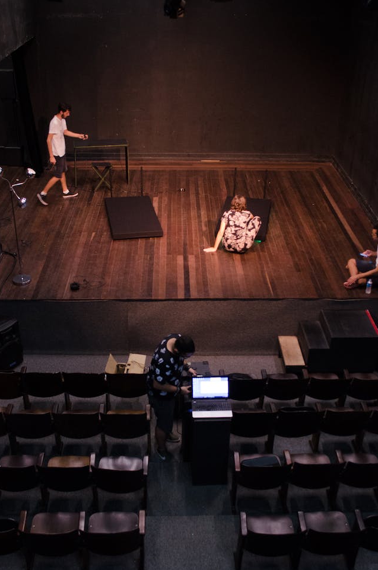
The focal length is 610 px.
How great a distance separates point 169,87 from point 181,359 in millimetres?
7609

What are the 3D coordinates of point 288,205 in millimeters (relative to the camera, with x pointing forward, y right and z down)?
(9860, 1581, -1262)

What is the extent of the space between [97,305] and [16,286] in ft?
3.52

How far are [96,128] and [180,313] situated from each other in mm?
5679

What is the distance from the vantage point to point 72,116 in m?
11.5

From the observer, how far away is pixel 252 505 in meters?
5.06

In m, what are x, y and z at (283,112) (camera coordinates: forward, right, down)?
(11.55, 1.75, -3.17)

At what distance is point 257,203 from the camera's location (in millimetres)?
9488

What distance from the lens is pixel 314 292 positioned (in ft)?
24.2

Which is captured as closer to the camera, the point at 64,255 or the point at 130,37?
the point at 64,255

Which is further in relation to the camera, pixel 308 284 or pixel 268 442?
pixel 308 284

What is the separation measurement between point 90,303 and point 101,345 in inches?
21.1

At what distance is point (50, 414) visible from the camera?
5.13 metres

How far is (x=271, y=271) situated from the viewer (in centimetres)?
785

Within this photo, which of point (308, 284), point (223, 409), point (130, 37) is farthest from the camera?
point (130, 37)

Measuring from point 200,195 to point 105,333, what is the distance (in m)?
3.81

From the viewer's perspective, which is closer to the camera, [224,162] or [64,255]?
[64,255]

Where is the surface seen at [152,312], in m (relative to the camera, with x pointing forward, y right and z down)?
(7.15, -0.43, 0.33)

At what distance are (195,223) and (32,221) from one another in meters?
2.40

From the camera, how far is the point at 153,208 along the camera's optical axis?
370 inches

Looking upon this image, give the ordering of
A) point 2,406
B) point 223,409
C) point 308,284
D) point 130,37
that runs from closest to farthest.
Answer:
point 223,409
point 2,406
point 308,284
point 130,37

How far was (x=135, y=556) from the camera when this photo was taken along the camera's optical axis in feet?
14.9

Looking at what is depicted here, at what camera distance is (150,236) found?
8667 millimetres
